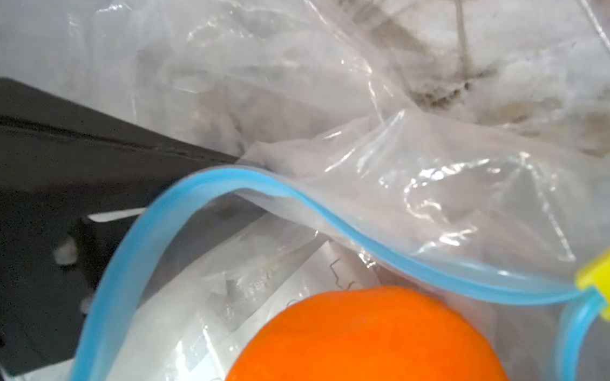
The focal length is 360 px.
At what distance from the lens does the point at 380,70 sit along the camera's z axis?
13.0 cm

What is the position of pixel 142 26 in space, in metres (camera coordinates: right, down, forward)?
(-0.070, -0.068, 0.184)

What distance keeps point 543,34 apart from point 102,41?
19.1cm

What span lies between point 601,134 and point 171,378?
0.630 ft

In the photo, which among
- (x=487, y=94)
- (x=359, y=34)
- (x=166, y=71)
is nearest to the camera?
(x=487, y=94)

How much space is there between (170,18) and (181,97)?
0.107ft

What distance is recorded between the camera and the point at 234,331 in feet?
0.517

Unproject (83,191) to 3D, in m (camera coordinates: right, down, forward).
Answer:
(-0.051, 0.001, 0.098)

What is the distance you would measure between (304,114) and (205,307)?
0.088 meters

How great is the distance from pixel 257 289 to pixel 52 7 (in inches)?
6.75

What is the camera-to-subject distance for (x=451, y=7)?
0.119 metres

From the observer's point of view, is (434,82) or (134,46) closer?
(434,82)

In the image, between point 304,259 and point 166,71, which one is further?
point 166,71

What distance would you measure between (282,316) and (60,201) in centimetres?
5.8

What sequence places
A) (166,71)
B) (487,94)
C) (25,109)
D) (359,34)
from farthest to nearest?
(166,71)
(359,34)
(487,94)
(25,109)

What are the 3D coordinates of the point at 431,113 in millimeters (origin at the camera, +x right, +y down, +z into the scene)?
(44, -25, 121)

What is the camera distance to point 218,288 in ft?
0.530

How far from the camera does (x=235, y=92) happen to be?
6.30 inches

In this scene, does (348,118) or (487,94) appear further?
(348,118)

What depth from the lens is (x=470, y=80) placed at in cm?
11.5

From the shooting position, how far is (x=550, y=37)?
0.341 ft

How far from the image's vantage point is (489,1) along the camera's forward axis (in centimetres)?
11.3

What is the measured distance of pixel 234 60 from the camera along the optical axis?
16.0 cm
